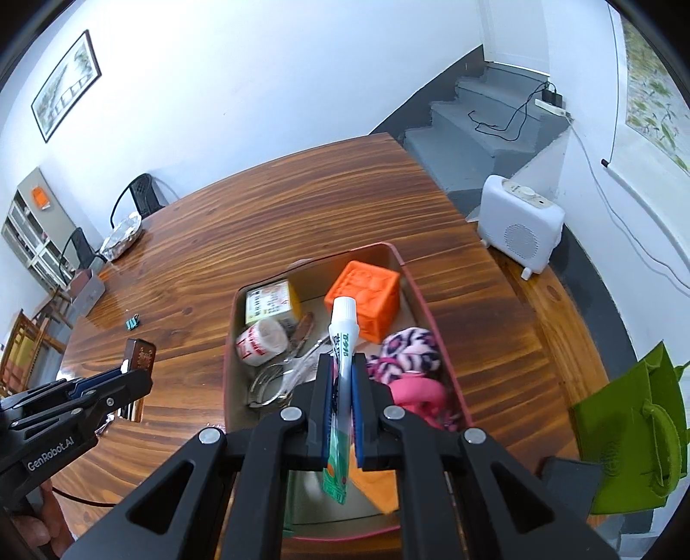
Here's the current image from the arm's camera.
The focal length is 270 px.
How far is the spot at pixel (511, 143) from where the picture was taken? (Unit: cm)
85.9 centimeters

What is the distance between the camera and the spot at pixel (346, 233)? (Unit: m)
0.384 meters

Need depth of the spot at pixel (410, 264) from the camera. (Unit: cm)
31.9 centimeters

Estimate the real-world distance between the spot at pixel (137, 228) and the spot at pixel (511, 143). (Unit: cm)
148.5 centimeters

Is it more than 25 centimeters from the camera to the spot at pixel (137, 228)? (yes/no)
Yes

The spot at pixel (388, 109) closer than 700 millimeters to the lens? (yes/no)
No

